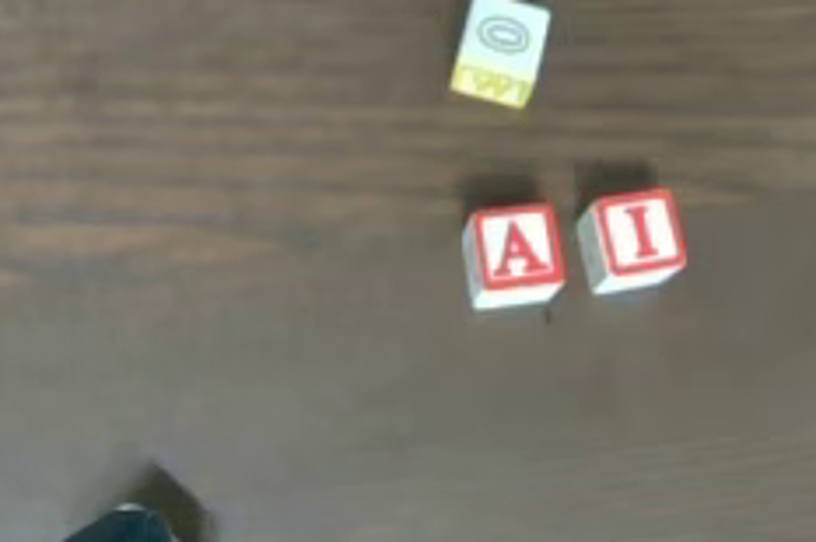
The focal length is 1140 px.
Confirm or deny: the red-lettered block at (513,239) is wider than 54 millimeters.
No
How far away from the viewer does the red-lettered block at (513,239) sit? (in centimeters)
40.2 centimeters
